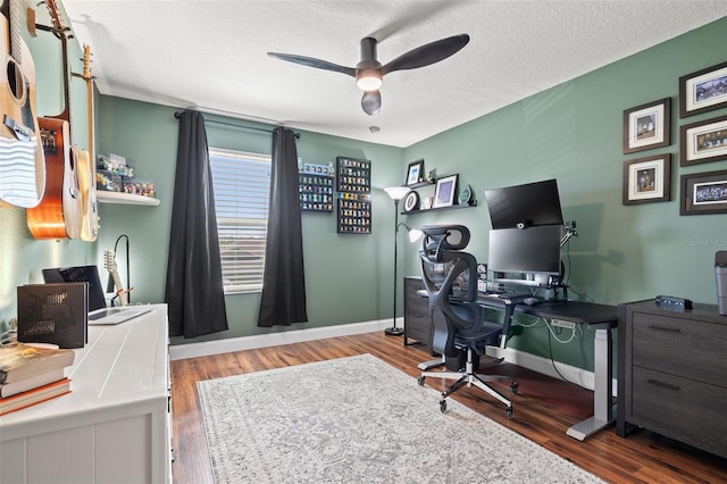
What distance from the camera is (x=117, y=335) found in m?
1.57

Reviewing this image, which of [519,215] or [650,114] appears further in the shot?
[519,215]

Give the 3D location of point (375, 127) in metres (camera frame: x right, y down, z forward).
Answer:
(0.14, -1.35, 4.12)

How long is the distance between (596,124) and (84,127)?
3812 millimetres

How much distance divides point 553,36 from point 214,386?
3.57 metres

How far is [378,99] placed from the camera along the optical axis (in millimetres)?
2420

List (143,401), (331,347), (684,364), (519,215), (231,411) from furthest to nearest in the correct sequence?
(331,347)
(519,215)
(231,411)
(684,364)
(143,401)

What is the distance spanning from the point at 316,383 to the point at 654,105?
3238 millimetres

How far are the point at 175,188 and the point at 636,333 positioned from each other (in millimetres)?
3914

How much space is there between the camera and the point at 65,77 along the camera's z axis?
166 cm

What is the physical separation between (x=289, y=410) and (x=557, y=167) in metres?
2.94

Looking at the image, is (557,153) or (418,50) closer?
(418,50)

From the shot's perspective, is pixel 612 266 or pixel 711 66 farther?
pixel 612 266

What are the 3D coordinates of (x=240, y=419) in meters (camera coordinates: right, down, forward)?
(-0.81, 1.17, 2.29)

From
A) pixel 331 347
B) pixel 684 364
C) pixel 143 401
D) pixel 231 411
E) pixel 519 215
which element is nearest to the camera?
pixel 143 401

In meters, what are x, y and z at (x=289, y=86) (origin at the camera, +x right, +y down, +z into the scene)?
(-0.65, -1.36, 3.07)

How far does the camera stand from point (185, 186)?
3488 millimetres

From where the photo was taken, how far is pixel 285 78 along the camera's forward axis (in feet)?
9.56

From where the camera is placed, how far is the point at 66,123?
1.39 m

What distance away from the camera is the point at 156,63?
2682 millimetres

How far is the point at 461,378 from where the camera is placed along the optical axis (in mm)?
2613

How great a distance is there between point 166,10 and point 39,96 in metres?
1.01

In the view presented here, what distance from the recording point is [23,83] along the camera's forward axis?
1013 millimetres
